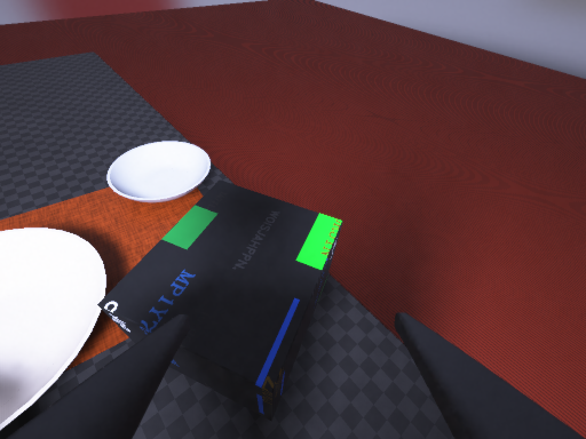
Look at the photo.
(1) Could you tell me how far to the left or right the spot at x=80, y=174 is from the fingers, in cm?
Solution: 27.1cm left
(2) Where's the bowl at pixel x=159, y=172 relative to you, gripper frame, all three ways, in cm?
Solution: 17.2cm left, then 1.7cm up, then 28.6cm forward
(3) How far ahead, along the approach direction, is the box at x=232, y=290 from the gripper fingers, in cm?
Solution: 6.4cm
